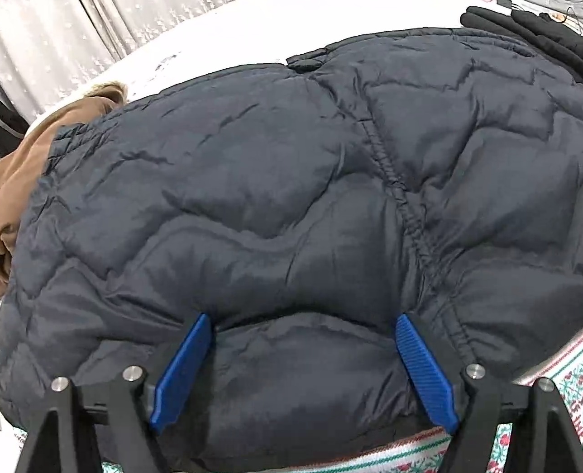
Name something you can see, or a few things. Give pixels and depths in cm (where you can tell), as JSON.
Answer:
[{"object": "dark navy quilted puffer jacket", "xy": [304, 213], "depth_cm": 12.7}, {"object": "brown garment", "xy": [19, 186]}]

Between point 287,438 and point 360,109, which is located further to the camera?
point 360,109

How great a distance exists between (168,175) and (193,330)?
0.088m

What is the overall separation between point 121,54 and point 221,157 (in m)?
2.392

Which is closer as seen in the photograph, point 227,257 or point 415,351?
point 415,351

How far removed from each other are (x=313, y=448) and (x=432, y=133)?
0.167 metres

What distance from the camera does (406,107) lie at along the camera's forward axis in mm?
143

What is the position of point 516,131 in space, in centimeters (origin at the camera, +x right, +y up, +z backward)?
(13.6, 6.7, -11.9)

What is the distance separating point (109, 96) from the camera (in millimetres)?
392

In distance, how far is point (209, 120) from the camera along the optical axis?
0.157 m

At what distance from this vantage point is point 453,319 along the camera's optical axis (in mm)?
104

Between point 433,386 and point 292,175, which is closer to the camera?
point 433,386

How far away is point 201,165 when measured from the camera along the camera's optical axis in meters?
0.142

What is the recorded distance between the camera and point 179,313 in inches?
4.82

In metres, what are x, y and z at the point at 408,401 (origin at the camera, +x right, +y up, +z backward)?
(0.047, -0.066, -0.090)

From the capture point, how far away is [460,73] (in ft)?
0.490

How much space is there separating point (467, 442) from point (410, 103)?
0.168 metres

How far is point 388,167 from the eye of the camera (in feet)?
0.442
